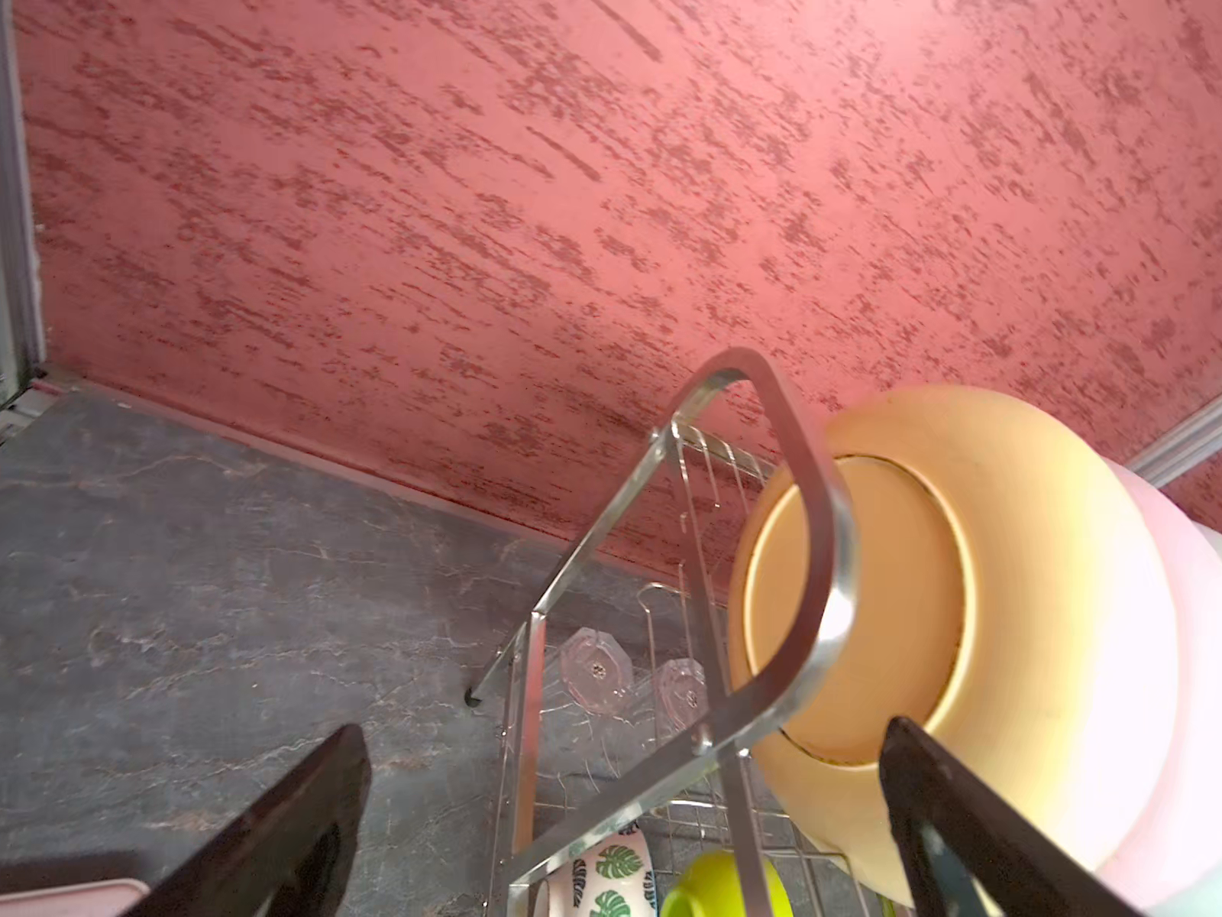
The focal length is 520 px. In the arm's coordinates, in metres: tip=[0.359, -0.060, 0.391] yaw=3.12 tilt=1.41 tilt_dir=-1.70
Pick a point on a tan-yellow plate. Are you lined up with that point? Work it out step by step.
Tan-yellow plate: pixel (1007, 557)
Going straight down, the gripper lands: below the picture
Gap right in the picture ≈ 0.121 m
Gap up in the picture ≈ 0.068 m
Picture right, in the arm's axes = (cos(yaw), sin(yaw)) = (cos(3.12), sin(3.12)) = (-1.000, 0.022)
Picture up, in the arm's axes = (-sin(yaw), cos(yaw)) = (-0.022, -1.000)
Move = gap right × picture right + gap up × picture up = 0.121 × (-1.000, 0.022) + 0.068 × (-0.022, -1.000) = (-0.122, -0.065) m
New position = tip + move = (0.359, -0.060) + (-0.122, -0.065) = (0.237, -0.125) m
Length of the move = √((-0.122)² + (-0.065)²) = 0.138 m
Lined up (within 0.02 m)? 0.138 ≥ 0.02, so no
